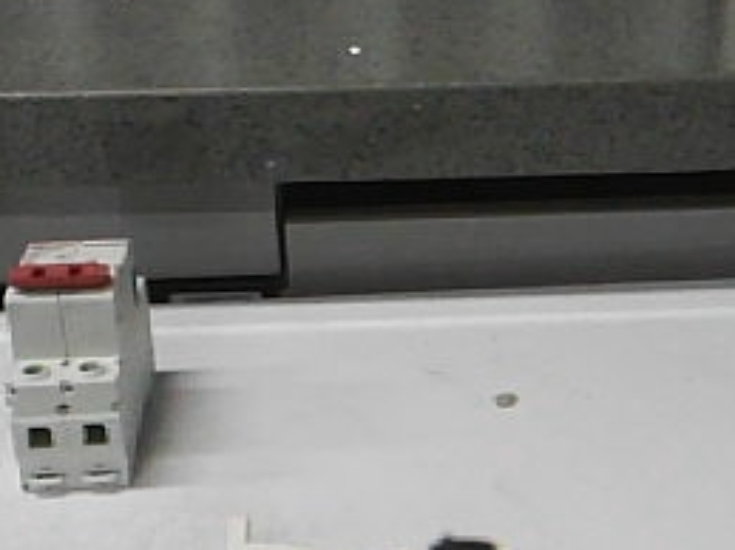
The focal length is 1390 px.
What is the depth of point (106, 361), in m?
0.460
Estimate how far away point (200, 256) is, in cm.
57.9
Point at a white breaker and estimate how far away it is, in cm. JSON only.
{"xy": [78, 310], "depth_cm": 45.6}
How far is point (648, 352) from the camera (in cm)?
54.8
